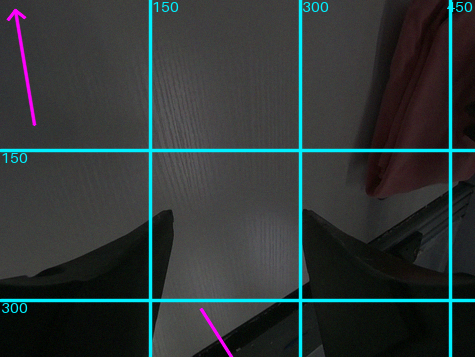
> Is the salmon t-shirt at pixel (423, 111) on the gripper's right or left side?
Right
